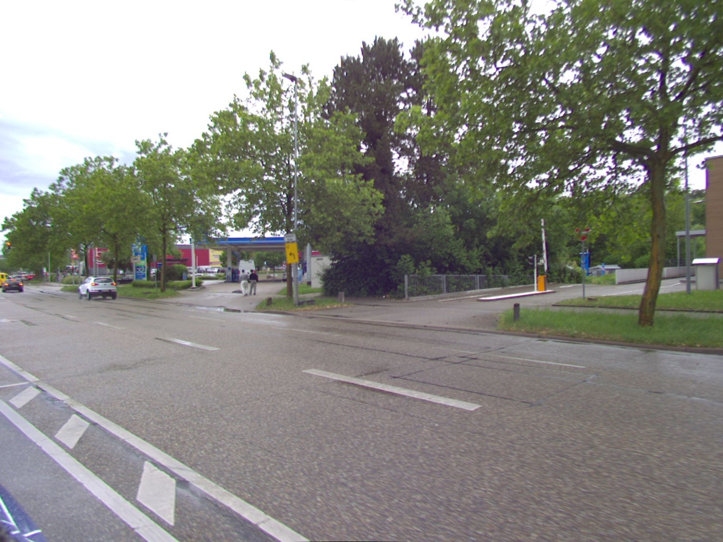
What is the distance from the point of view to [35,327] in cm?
1483

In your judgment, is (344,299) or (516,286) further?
(516,286)

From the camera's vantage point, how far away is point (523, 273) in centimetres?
2995

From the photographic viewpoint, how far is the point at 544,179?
16140 mm

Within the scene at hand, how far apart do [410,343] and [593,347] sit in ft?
12.9

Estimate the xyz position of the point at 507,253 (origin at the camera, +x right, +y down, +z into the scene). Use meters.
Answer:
(9.46, -1.08, 29.43)

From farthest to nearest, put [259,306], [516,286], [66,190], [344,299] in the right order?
[66,190] > [516,286] > [259,306] > [344,299]

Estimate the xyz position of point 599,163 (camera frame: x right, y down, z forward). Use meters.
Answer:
(7.61, -3.35, 14.55)

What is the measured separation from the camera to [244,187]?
18.7m

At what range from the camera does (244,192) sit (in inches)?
876

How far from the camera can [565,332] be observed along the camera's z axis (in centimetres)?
1140

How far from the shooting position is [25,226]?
46.5 m

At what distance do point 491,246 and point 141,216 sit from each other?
905 inches

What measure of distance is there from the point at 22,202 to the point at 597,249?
62962mm

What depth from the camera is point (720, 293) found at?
16.1 m

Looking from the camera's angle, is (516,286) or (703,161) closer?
(703,161)

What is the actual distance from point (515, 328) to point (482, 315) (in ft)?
11.0

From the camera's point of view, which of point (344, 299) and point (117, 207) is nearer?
point (344, 299)

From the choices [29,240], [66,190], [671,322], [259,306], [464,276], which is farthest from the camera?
[66,190]

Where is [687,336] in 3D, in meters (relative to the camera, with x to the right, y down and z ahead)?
(7.14, 1.39, 10.00)

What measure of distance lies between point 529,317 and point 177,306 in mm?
20689

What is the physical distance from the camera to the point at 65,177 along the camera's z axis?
47991 mm

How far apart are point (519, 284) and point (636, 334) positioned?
19274mm
